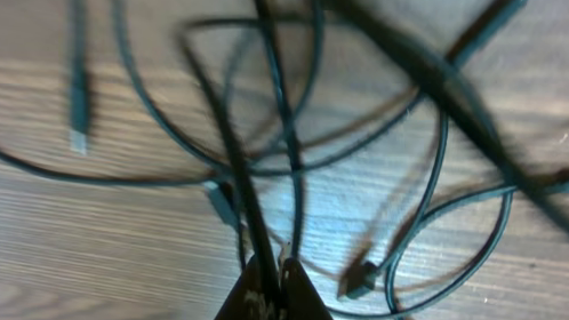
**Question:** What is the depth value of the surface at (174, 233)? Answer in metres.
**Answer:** The camera is 0.219 m from the surface at (174, 233).

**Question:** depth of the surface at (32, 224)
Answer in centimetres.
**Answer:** 23.3 cm or so.

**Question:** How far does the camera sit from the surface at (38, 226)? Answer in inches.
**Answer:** Close to 9.2 in.

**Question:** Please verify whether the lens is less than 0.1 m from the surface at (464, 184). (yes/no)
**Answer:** No

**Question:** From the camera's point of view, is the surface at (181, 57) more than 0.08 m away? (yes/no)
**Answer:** Yes

